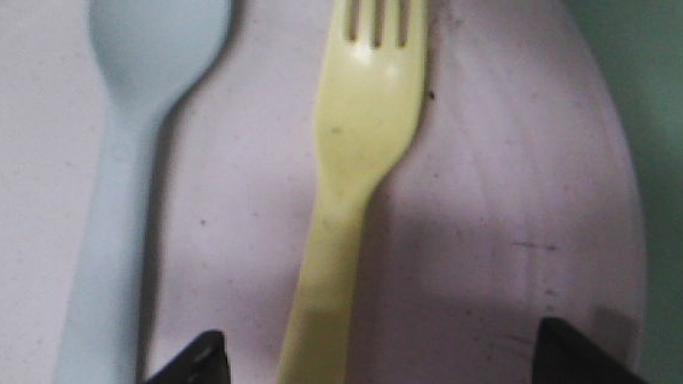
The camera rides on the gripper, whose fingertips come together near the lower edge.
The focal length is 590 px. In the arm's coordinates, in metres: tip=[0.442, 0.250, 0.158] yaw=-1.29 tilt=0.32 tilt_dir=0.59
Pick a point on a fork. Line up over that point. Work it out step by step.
Fork: at (372, 80)
Going straight down, the gripper lands at: (404, 329)
Error right in the picture ≈ -0.006 m
Error up in the picture ≈ 0.060 m
Picture right, in the arm's axes = (cos(yaw), sin(yaw)) = (cos(-1.29), sin(-1.29)) = (0.277, -0.961)
Picture up, in the arm's axes = (-sin(yaw), cos(yaw)) = (0.961, 0.277)
Move = error right * picture right + error up * picture up = -0.006 * (0.277, -0.961) + 0.060 * (0.961, 0.277) = (0.056, 0.022) m
New position = tip + move = (0.442, 0.250) + (0.056, 0.022) = (0.498, 0.272) m
Length of the move = sqrt(0.056^2 + 0.022^2) = 0.060 m
Lined up to begin with (within 0.02 m)? 0.060 >= 0.02, so no
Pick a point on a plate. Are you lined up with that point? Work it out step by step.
Plate: at (504, 222)
Going straight down, the gripper lands at: (404, 329)
Error right in the picture ≈ 0.024 m
Error up in the picture ≈ 0.026 m
Picture right, in the arm's axes = (cos(yaw), sin(yaw)) = (cos(-1.29), sin(-1.29)) = (0.277, -0.961)
Picture up, in the arm's axes = (-sin(yaw), cos(yaw)) = (0.961, 0.277)
Move = error right * picture right + error up * picture up = 0.024 * (0.277, -0.961) + 0.026 * (0.961, 0.277) = (0.032, -0.016) m
New position = tip + move = (0.442, 0.250) + (0.032, -0.016) = (0.474, 0.234) m
Length of the move = sqrt(0.032^2 + (-0.016)^2) = 0.036 m
Lined up (within 0.02 m)? 0.036 >= 0.02, so no
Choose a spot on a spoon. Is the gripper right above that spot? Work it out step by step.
Spoon: at (160, 1)
Going straight down, the gripper lands at: (404, 329)
Error right in the picture ≈ -0.053 m
Error up in the picture ≈ 0.078 m
Picture right, in the arm's axes = (cos(yaw), sin(yaw)) = (cos(-1.29), sin(-1.29)) = (0.277, -0.961)
Picture up, in the arm's axes = (-sin(yaw), cos(yaw)) = (0.961, 0.277)
Move = error right * picture right + error up * picture up = -0.053 * (0.277, -0.961) + 0.078 * (0.961, 0.277) = (0.060, 0.073) m
New position = tip + move = (0.442, 0.250) + (0.060, 0.073) = (0.502, 0.323) m
Length of the move = sqrt(0.060^2 + 0.073^2) = 0.094 m
Lined up (within 0.02 m)? 0.094 >= 0.02, so no
